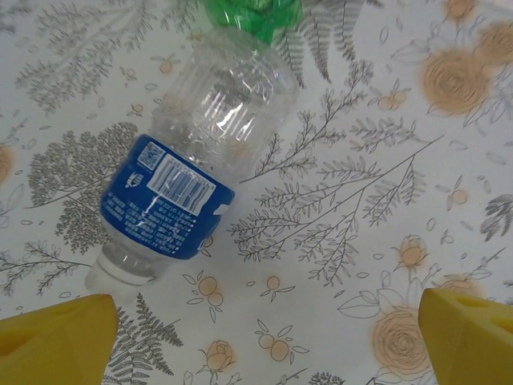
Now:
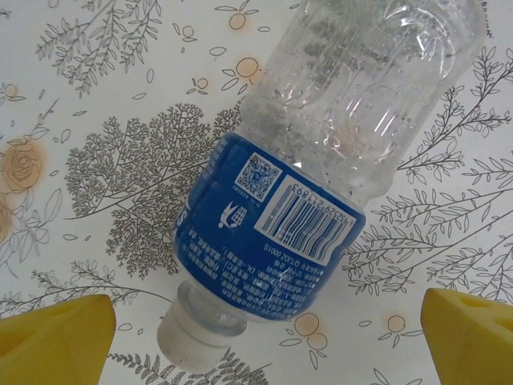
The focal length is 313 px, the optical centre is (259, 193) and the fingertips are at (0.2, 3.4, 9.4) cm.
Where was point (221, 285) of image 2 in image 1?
[124, 224]
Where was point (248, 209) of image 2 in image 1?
[144, 175]
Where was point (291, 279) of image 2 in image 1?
[171, 221]
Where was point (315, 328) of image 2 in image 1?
[214, 289]
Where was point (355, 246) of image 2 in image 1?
[243, 224]
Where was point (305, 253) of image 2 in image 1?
[180, 203]
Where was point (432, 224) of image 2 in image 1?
[297, 208]
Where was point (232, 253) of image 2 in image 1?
[132, 203]
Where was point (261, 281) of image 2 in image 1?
[150, 221]
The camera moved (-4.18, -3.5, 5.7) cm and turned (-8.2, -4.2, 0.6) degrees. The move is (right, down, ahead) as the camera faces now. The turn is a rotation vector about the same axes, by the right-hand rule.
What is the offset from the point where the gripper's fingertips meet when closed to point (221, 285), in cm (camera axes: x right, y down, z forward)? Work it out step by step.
In image 1: (124, 224)
Lens distortion: small
Corrected for the turn = (124, 224) rotated by (8.2, 4.2, -0.6) degrees = (151, 180)
Disparity in y = 180 − 285 = -105 px
Pixels from centre = 180 − 193 = -13 px
Depth = (focal length × move down − pixels from centre × move ahead) / disparity = (313 × (-3.5) − (-13) × 5.7) / (-105) = (-1095.5 − (-74.1)) / (-105) = -1021.4 / (-105) = 9.7 cm
Right of the camera = (x − centre x) × depth / focal length = (221 − 259) × 9.7 / 313 = -1.2 cm
Down from the camera = (y − centre y) × depth / focal length = (285 − 193) × 9.7 / 313 = 2.9 cm
From the fingertips = (right, down, depth) − fingertips = (-1.2, 2.9, 9.7) − (0.2, 3.4, 9.4) = (-1.4, -0.5, 0.3) cm
Between the fingers? maybe
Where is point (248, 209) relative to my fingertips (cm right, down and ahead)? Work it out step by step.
In image 1: (144, 175)
Lens distortion: small
Corrected for the turn = (144, 175) rotated by (8.2, 4.2, -0.6) degrees = (167, 131)
Disparity in x = 167 − 248 = -81 px
Pixels from centre = 167 − 259 = -92 px
Depth = (focal length × move right − pixels from centre × move ahead) / disparity = (313 × (-4.18) − (-92) × 5.7) / (-81) = (-1308.34 − (-524.4)) / (-81) = -783.94 / (-81) = 9.7 cm
Right of the camera = (x − centre x) × depth / focal length = (248 − 259) × 9.7 / 313 = -0.3 cm
Down from the camera = (y − centre y) × depth / focal length = (209 − 193) × 9.7 / 313 = 0.5 cm
From the fingertips = (right, down, depth) − fingertips = (-0.3, 0.5, 9.7) − (0.2, 3.4, 9.4) = (-0.5, -2.9, 0.3) cm
Between the fingers? no
